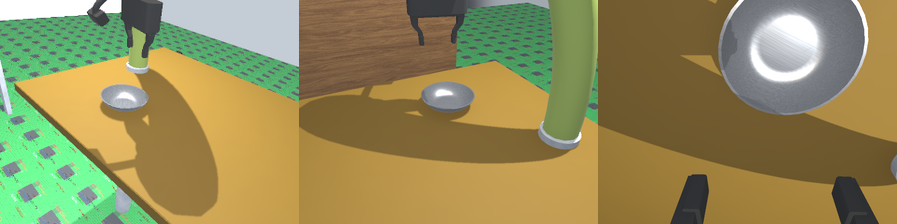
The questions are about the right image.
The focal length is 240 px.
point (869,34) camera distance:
252 millimetres
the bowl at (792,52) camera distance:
261 millimetres
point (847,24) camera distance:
229 millimetres
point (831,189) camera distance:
409 millimetres
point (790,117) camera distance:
319 millimetres
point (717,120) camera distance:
323 millimetres
